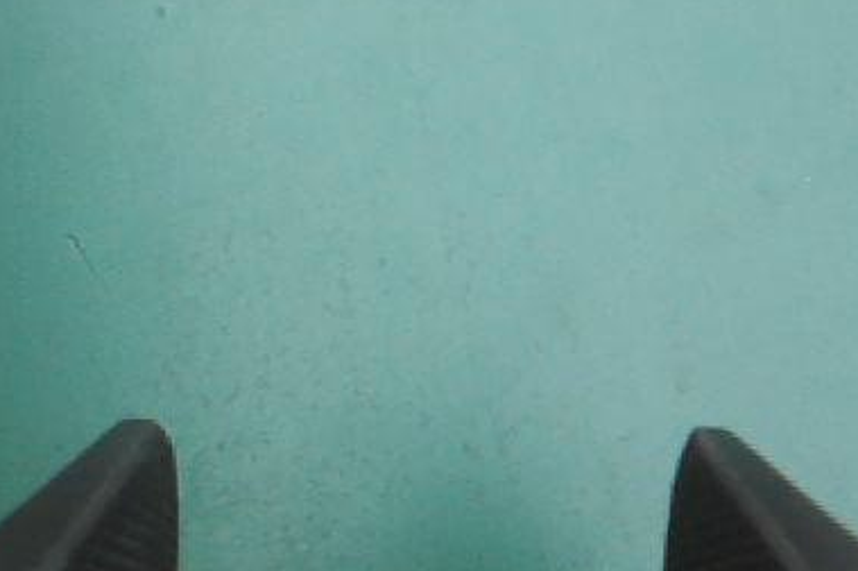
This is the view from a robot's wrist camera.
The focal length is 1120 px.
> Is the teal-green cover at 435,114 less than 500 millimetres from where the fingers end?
Yep.
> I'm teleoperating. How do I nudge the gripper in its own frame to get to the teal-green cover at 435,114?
Right 7 millimetres; down 34 millimetres; forward 276 millimetres.
